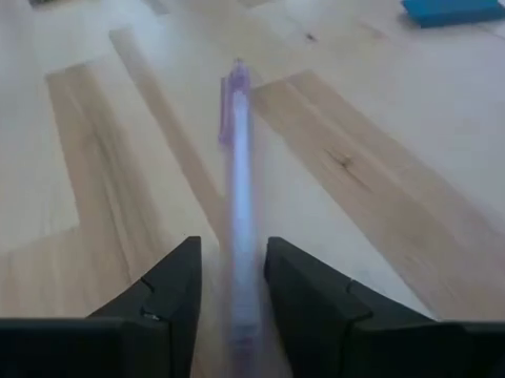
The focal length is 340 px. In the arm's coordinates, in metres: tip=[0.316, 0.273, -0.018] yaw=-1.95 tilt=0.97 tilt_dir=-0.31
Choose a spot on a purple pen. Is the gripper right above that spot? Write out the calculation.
Purple pen: pixel (235, 158)
Going straight down, the gripper lands at: (236, 254)
Error right in the picture: about 0.002 m
Error up in the picture: about 0.042 m
Picture right, in the arm's axes = (cos(yaw), sin(yaw)) = (cos(-1.95), sin(-1.95)) = (-0.370, -0.929)
Picture up, in the arm's axes = (-sin(yaw), cos(yaw)) = (0.929, -0.370)
Move = error right * picture right + error up * picture up = 0.002 * (-0.370, -0.929) + 0.042 * (0.929, -0.370) = (0.038, -0.017) m
New position = tip + move = (0.316, 0.273) + (0.038, -0.017) = (0.354, 0.256) m
Distance to move = sqrt(0.038^2 + (-0.017)^2) = 0.042 m
Lined up (within 0.02 m)? 0.042 >= 0.02, so no
